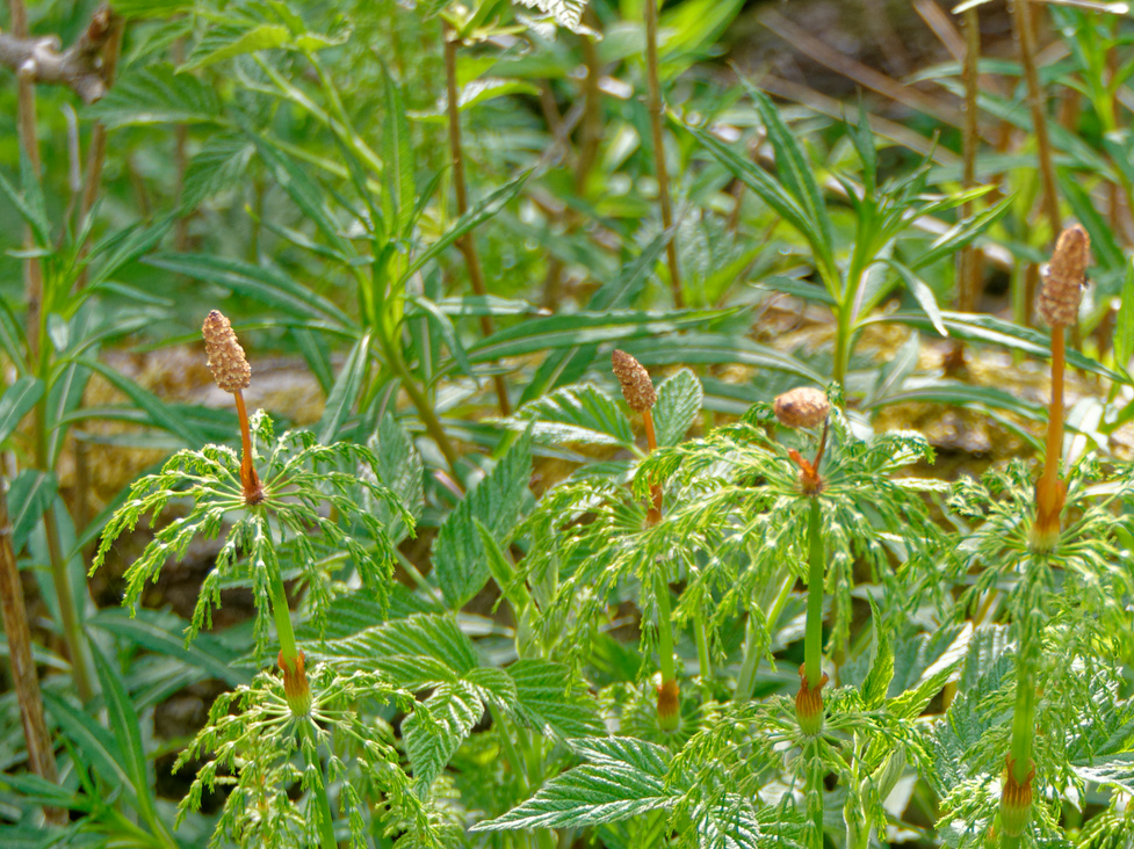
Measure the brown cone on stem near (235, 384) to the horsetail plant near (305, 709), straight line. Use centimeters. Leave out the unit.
7.7
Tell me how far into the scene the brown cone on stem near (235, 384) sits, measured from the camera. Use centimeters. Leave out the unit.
37.9
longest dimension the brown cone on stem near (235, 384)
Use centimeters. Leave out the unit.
4.1
